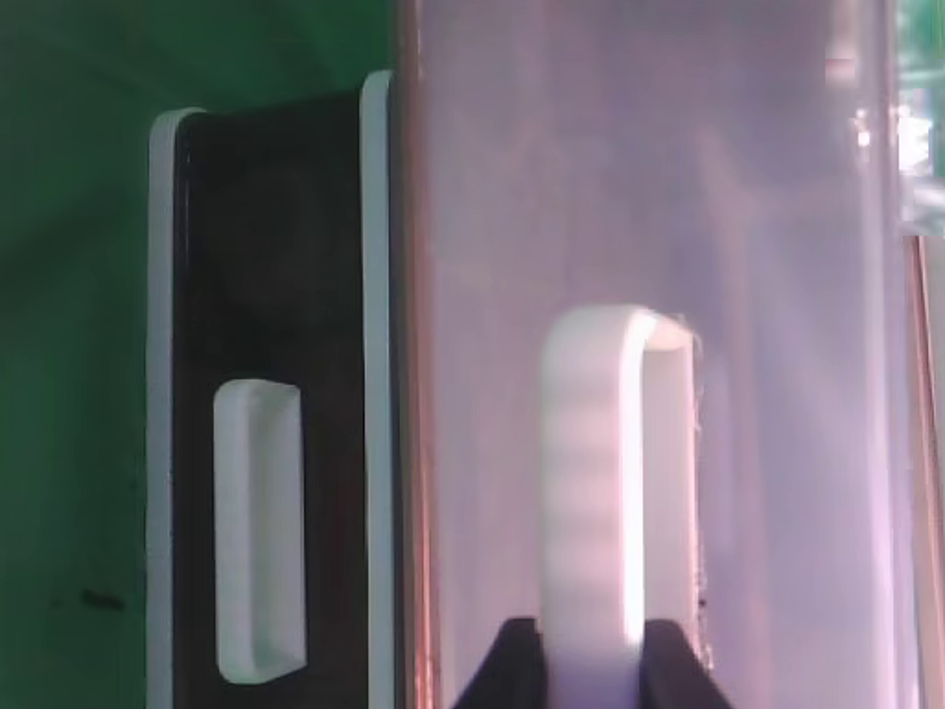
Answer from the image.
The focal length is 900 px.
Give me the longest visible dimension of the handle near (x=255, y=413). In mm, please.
101
